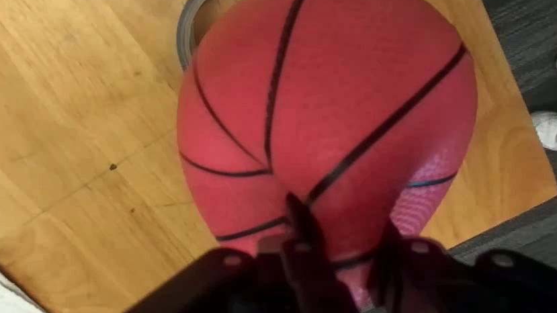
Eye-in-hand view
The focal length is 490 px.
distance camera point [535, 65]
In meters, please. The distance between the lens and point [535, 65] is 1.367 meters.
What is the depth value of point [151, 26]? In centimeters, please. The distance from the camera to point [151, 26] is 34.4 centimeters.
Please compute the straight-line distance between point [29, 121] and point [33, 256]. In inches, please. The estimated distance from point [33, 256] to point [29, 121] is 5.0 inches.
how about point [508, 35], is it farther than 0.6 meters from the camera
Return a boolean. true
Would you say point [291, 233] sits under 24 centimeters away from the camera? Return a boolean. true
